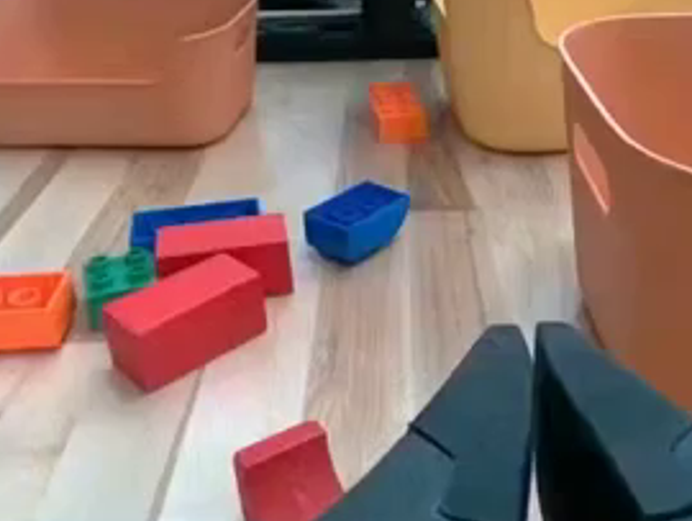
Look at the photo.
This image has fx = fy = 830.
With the origin at the small green block at (114, 275) and x increasing to the left in the image, is the glossy orange brick at (398, 114)'s x coordinate negative or positive? Return JSON.
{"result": "negative"}
If a bug swapped left and right in a detector, which object would it wrongly call the right one, the glossy orange brick at (398, 114) or the red block at (178, 322)? Return JSON.
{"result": "the red block"}
Suppose a laser rangefinder on the camera measures both. Which reflection returns sooner, the glossy orange brick at (398, 114) or the red block at (178, 322)? Return JSON.
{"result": "the red block"}
Measured horizontally, which side edge of the photo is a shorter distance from the red block at (178, 322): right or left? Return JSON.
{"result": "left"}
In pixel coordinates with the origin at the top-left and y increasing downward, which has the larger y value: the small green block at (114, 275) or the glossy orange brick at (398, 114)? Return JSON.
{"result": "the small green block"}
If the camera were focused on the glossy orange brick at (398, 114), would switching to the red block at (178, 322) mean focusing nearer? Return JSON.
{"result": "yes"}
